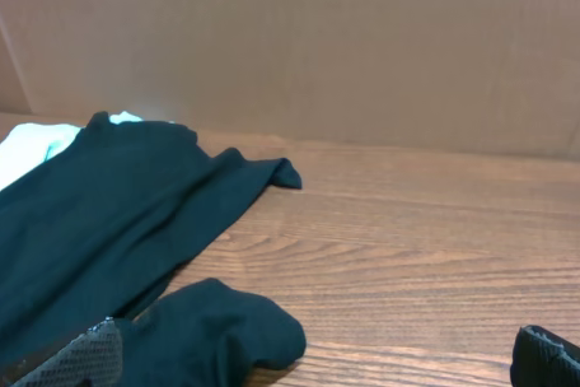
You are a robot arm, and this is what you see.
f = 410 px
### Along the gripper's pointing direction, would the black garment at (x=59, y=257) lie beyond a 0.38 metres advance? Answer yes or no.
No.

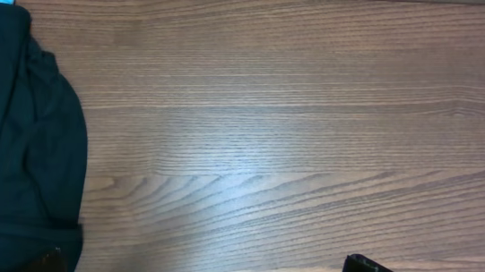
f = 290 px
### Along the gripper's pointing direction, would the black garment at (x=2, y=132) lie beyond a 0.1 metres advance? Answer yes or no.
Yes.

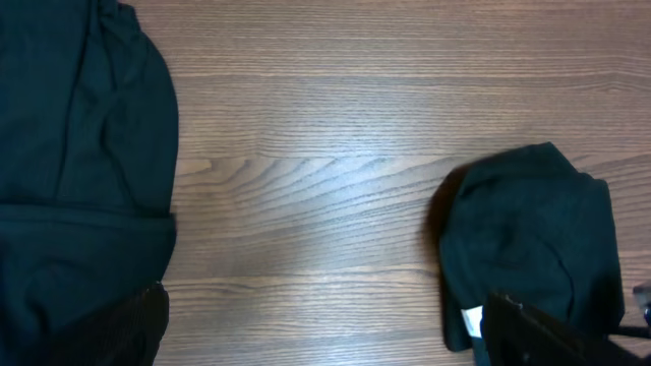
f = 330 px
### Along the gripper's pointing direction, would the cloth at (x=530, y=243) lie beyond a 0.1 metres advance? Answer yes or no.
Yes.

